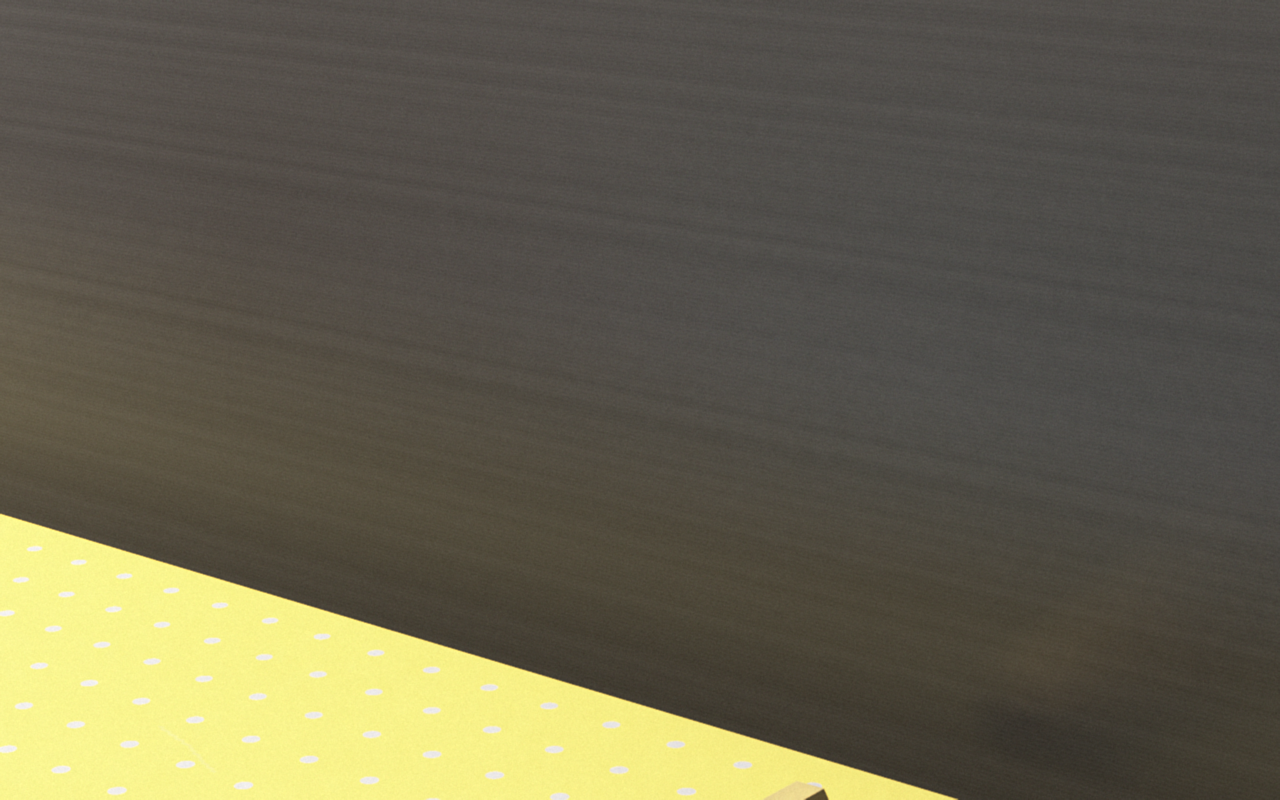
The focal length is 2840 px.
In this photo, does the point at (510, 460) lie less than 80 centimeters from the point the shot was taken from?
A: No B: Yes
B: Yes
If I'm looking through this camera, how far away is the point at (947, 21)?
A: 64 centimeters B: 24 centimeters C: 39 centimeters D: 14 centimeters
C: 39 centimeters
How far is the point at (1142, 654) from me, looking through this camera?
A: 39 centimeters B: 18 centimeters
A: 39 centimeters
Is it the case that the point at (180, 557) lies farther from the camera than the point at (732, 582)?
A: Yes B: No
A: Yes
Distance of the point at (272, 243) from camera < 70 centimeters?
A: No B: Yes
B: Yes
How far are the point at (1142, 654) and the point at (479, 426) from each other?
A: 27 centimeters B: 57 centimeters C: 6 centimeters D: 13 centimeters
D: 13 centimeters
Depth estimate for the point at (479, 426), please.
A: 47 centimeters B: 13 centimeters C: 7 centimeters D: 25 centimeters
A: 47 centimeters
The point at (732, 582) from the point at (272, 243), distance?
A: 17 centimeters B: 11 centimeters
B: 11 centimeters
